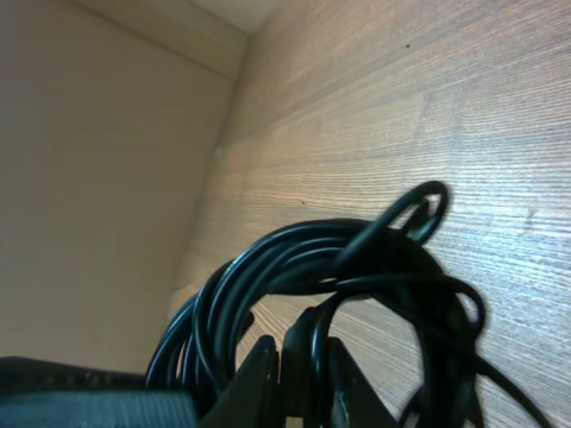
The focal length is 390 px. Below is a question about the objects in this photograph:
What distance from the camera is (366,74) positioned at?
38.1 cm

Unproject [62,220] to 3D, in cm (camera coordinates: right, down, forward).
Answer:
(-41.6, 1.2, 73.6)

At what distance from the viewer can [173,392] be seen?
0.109 meters

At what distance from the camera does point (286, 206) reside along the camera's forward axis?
0.461m

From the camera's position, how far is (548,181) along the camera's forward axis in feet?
0.636

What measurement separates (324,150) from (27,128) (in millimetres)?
589

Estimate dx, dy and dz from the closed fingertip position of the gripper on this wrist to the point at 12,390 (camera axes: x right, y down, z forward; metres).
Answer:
(-0.077, 0.013, 0.012)

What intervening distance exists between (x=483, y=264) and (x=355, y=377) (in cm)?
17.6

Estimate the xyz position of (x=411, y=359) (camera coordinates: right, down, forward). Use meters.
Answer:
(0.080, 0.093, 0.241)

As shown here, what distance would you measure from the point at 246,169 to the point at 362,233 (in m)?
0.529

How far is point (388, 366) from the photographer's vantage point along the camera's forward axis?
255 mm

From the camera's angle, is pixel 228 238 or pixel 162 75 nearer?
pixel 228 238

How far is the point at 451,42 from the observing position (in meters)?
0.286

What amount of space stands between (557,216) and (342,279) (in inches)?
5.77

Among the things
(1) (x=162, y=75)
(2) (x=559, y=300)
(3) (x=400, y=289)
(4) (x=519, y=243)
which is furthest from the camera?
(1) (x=162, y=75)

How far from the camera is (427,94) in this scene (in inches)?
11.60

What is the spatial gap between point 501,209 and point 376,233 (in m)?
0.148

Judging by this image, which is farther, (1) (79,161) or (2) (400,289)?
(1) (79,161)

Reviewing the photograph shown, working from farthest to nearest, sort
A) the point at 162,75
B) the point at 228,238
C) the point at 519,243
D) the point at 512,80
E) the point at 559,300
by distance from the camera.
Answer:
1. the point at 162,75
2. the point at 228,238
3. the point at 512,80
4. the point at 519,243
5. the point at 559,300

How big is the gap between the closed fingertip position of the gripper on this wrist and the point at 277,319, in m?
0.318

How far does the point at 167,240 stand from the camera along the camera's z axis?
816mm

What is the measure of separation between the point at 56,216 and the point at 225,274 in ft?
2.427

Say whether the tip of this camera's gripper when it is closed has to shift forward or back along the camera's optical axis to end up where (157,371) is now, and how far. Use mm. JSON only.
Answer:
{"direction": "forward", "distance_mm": 20}

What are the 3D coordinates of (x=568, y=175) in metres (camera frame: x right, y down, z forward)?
(0.142, -0.019, 0.186)

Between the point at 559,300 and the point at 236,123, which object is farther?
the point at 236,123

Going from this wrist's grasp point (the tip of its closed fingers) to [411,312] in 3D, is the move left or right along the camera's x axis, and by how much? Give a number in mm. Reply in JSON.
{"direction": "right", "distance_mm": 30}

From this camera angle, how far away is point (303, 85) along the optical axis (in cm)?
51.4
